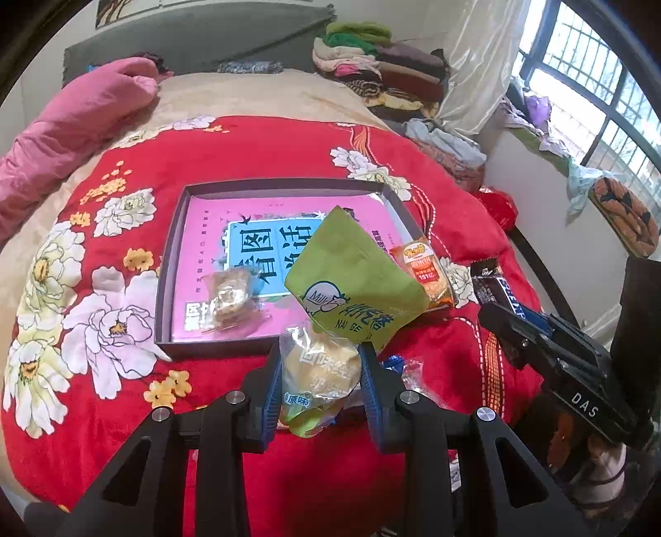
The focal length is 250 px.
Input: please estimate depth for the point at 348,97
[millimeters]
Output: I'd estimate 887 millimeters.
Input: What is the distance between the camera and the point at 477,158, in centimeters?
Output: Looks like 113.2 centimeters.
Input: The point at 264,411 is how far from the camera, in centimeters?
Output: About 7.3 centimeters.
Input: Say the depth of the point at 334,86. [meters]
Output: I'd say 1.017 meters.
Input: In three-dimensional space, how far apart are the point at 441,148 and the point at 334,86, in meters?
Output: They're about 0.684 meters apart.
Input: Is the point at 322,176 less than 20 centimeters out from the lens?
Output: no
